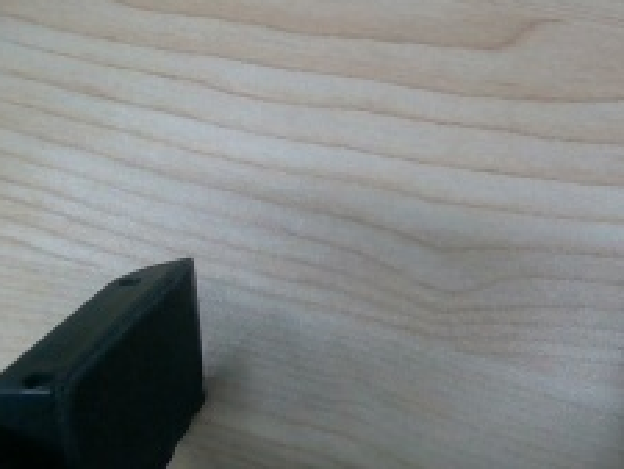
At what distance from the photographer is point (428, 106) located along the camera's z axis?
0.130 m

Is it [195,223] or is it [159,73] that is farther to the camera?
[159,73]

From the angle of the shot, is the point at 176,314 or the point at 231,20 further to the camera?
the point at 231,20

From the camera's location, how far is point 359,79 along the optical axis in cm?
13.6

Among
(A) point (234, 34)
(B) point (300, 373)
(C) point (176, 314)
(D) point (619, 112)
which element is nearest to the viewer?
(C) point (176, 314)

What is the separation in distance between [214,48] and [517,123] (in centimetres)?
7.1

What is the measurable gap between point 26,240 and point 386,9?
0.309 ft

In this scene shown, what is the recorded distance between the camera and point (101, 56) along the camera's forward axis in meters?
0.147

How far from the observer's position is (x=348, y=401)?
0.328 ft

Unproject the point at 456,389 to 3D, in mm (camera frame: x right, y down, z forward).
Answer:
(24, 26, 99)

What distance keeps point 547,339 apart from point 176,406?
6.2 centimetres

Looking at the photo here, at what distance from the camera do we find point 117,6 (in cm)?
15.6

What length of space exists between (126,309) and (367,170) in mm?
63

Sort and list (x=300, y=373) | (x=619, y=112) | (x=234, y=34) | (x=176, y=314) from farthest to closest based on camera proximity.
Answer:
(x=234, y=34) → (x=619, y=112) → (x=300, y=373) → (x=176, y=314)

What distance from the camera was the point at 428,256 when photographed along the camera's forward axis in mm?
112

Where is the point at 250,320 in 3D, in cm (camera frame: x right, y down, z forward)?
(-1.1, 1.6, 11.0)

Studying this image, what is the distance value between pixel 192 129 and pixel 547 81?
0.078 metres

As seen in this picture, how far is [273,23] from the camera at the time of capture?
148 mm

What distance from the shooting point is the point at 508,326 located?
103mm

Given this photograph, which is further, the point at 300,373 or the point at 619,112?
the point at 619,112

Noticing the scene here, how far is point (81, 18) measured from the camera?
0.155 metres

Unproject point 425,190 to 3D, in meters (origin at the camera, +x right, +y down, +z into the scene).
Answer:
(0.023, -0.009, 0.120)
